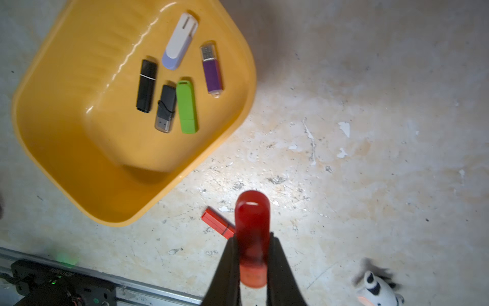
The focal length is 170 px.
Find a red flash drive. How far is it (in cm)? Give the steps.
Pixel: (252, 225)
Edges: (236, 239), (269, 239)
Apparent size = 269 − 236 = 33 px
Actual size ≈ 1.4 cm
Depth = focal length × actual size ÷ apparent size = 170 × 1.4 ÷ 33 = 7.2 cm
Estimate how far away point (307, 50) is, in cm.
18.7
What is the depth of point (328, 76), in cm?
19.1
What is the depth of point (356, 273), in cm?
24.3
